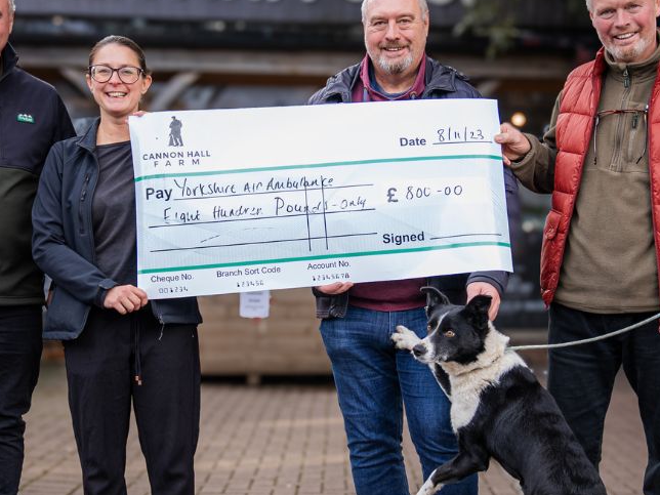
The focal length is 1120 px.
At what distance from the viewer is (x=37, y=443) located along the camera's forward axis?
7515mm

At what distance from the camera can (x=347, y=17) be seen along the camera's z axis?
11.4m

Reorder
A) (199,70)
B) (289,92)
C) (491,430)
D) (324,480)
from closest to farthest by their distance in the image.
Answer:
1. (491,430)
2. (324,480)
3. (199,70)
4. (289,92)

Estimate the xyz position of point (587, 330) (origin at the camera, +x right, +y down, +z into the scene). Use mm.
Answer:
(919, 296, 3980)

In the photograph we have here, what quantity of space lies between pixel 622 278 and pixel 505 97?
10219 millimetres

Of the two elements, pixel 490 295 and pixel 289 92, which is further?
pixel 289 92

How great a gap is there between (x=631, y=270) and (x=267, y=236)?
128 centimetres

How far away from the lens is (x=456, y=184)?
3.98 meters

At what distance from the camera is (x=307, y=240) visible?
3990 mm

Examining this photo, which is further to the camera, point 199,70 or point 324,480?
point 199,70

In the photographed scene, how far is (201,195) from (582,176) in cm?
135

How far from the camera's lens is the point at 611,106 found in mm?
3936

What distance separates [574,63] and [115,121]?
798cm

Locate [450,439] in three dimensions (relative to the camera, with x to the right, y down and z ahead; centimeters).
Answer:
(42, 67, 389)

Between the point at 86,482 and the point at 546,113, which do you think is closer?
the point at 86,482

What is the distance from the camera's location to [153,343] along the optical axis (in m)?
3.93

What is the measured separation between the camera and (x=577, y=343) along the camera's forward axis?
3869 millimetres

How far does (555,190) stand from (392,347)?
2.68 feet

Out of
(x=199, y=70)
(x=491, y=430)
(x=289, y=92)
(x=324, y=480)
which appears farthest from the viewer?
(x=289, y=92)

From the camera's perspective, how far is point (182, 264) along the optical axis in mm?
3930

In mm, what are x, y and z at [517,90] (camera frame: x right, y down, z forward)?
(2015, -1687, 12110)

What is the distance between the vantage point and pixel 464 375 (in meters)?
3.64

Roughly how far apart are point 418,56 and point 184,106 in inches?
379
